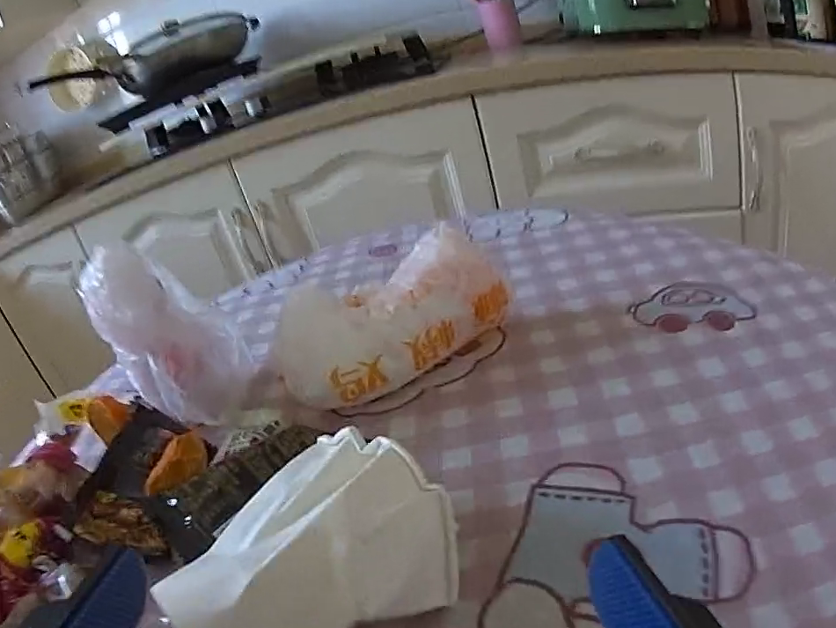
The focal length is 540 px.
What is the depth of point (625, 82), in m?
0.614
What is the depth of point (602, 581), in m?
0.104
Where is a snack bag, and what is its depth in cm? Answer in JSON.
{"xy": [339, 353], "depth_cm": 24.6}
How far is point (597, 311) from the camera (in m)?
0.267
